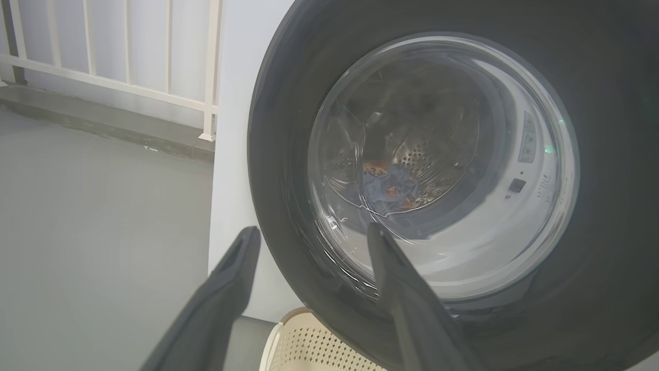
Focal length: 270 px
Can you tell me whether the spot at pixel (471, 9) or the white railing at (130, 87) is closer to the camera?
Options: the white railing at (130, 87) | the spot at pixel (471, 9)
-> the spot at pixel (471, 9)
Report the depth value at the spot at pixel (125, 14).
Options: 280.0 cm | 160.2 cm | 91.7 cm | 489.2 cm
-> 91.7 cm
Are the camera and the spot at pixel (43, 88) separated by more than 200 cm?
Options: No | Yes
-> No
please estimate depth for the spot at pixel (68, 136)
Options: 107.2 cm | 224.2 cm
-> 107.2 cm
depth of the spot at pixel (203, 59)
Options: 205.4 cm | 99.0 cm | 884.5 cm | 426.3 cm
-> 99.0 cm
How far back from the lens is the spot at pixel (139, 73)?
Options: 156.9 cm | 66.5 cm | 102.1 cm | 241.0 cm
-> 102.1 cm
